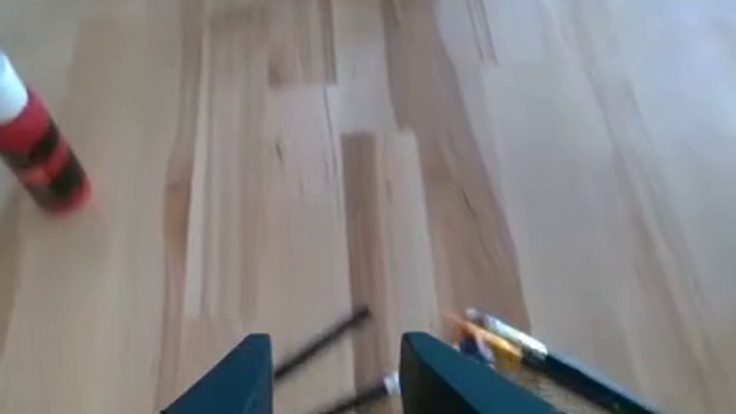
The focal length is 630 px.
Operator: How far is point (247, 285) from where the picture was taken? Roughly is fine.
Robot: 13 inches
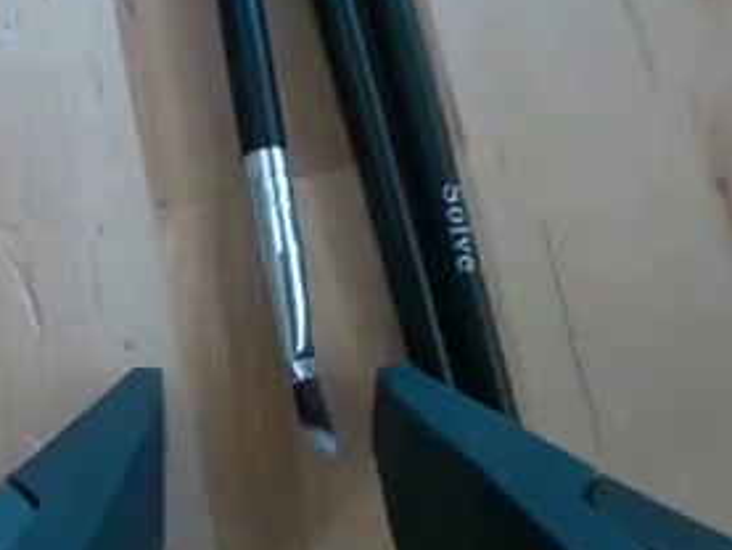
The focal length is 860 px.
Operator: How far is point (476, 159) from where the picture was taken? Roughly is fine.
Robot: 5 inches
